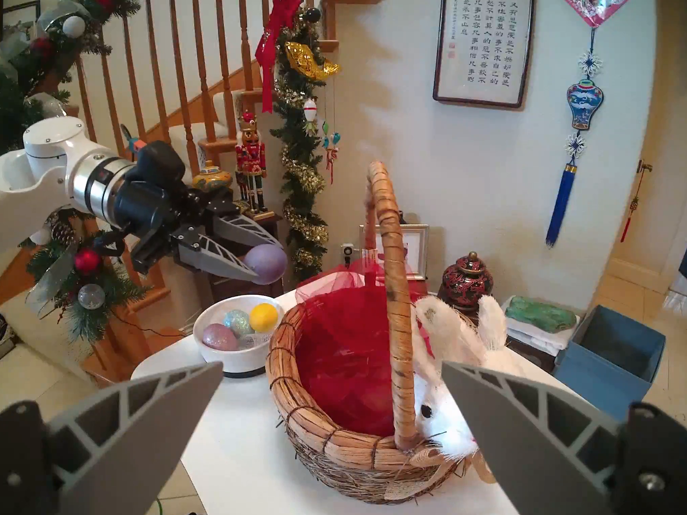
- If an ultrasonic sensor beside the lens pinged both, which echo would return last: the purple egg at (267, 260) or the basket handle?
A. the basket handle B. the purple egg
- B
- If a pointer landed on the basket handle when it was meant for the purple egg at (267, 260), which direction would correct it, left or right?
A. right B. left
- B
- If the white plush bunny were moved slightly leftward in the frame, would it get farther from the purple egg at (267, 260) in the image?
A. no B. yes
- A
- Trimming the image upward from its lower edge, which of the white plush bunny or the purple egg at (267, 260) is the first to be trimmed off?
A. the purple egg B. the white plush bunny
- B
